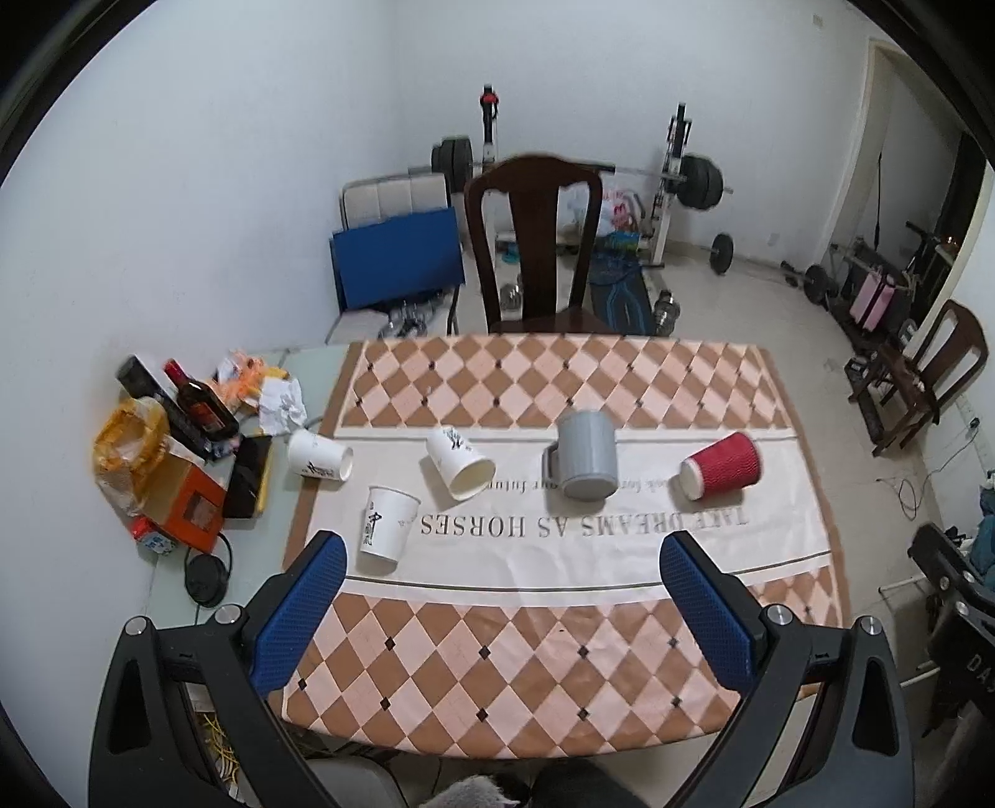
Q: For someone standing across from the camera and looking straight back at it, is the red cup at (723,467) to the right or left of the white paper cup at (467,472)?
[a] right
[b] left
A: [b] left
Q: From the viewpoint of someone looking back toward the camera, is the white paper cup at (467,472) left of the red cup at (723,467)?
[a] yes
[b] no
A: [b] no
